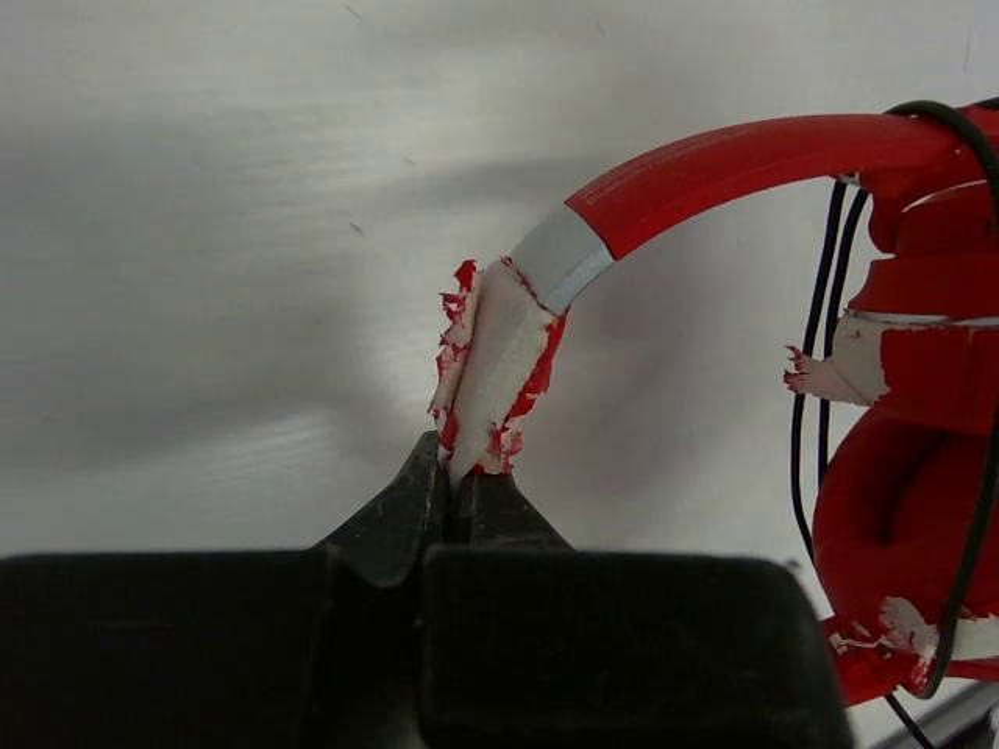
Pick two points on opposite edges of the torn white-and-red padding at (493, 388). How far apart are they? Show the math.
Physical size ≈ 3.9 cm
Opposite edges: (485, 470), (508, 259)
Size in the image = √((508 − 485)² + (470 − 259)²) = 212 px
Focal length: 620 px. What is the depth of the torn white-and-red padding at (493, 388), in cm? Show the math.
Distance = focal length × physical size ÷ size in the image = 620 × 3.9 ÷ 212 = 11.4 cm
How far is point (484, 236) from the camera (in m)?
0.207
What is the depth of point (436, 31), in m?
0.183
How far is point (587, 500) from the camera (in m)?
0.258
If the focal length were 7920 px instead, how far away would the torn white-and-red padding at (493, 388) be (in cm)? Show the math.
Distance = focal length × physical size ÷ size in the image = 7920 × 3.9 ÷ 212 = 145.7 cm
